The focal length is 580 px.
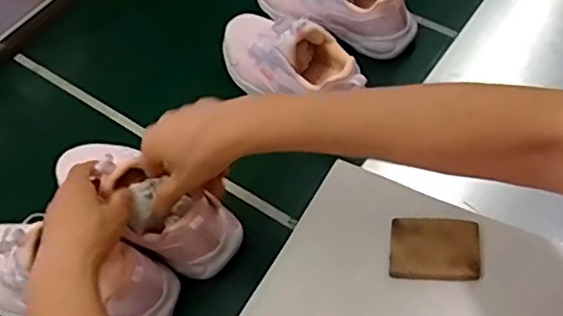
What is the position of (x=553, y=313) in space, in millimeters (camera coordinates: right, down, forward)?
(210, 121, 429)

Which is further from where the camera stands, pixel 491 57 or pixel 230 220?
pixel 491 57

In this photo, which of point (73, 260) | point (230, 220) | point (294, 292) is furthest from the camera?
point (230, 220)

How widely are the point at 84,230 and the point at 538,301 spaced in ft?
1.137

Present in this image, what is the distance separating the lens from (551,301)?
431mm

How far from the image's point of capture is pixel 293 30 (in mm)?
591

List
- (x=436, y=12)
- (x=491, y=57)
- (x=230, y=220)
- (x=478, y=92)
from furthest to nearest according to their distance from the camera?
(x=436, y=12) > (x=491, y=57) > (x=230, y=220) > (x=478, y=92)

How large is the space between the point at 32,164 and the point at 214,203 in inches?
17.70

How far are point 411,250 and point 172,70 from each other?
936mm

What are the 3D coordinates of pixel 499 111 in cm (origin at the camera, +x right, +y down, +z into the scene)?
(14.0, -3.0, 35.7)

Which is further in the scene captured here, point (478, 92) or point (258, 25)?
point (258, 25)

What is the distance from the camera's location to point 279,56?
0.611 m

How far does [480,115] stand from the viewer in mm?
364

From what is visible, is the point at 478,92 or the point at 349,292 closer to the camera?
the point at 478,92

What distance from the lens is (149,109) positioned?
132.1 cm

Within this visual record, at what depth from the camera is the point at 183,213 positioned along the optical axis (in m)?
0.543

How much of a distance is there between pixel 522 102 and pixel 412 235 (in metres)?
0.165

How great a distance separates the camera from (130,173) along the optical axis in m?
0.571

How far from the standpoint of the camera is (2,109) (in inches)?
34.95

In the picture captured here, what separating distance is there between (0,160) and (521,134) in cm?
76.9

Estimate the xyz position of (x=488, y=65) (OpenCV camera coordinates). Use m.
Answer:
(0.246, -0.110, 0.661)

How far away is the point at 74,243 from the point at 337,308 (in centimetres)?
20.1

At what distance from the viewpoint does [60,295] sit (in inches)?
16.24
